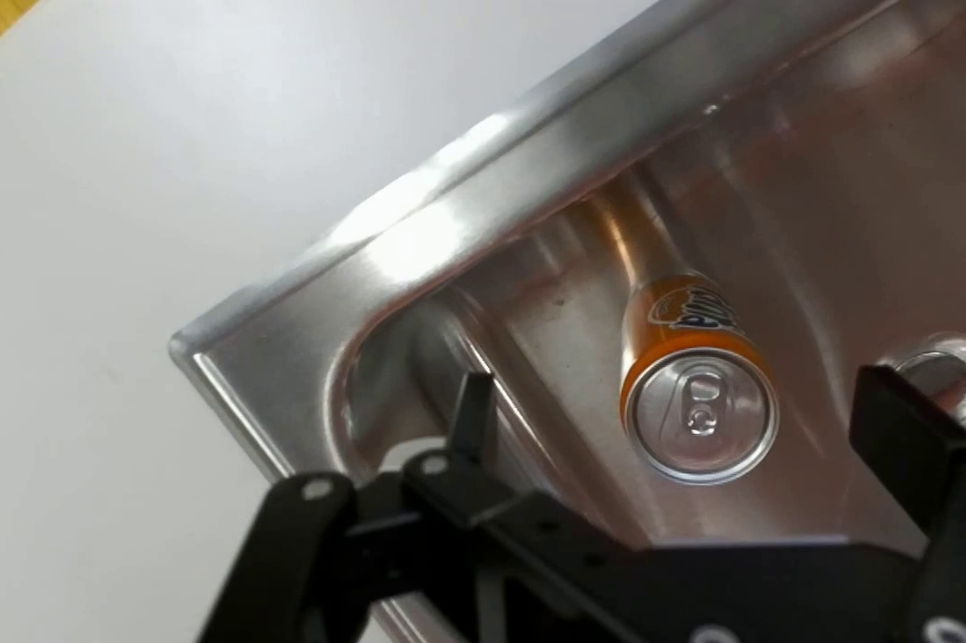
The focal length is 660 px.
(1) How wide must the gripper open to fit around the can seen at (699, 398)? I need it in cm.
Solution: 5.2 centimeters
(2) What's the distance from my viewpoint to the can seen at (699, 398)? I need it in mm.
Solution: 234 millimeters
